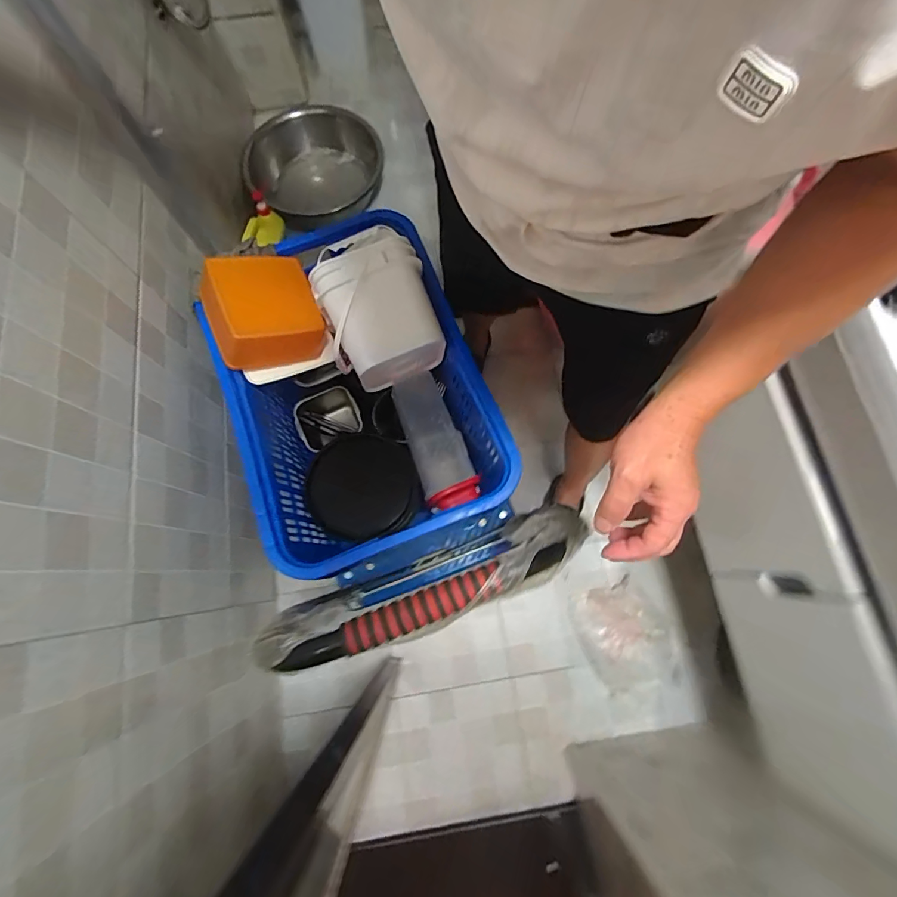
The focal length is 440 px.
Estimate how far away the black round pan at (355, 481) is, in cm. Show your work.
Edges: (304, 488), (421, 488)
Physical span: about 27.4 cm
Span in the image = 421 - 304 = 117 px
Depth = focal length * physical span / span in the image = 440 * 27.4 / 117 = 103.0 cm
